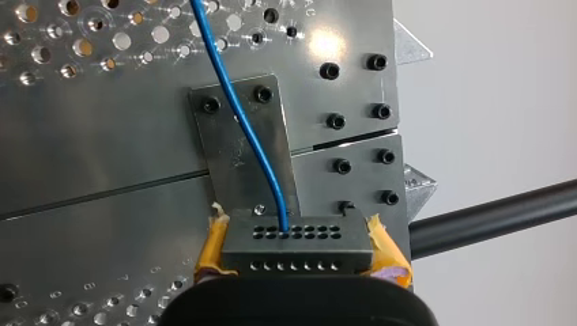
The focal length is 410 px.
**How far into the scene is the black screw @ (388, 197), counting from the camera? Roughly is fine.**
11 inches

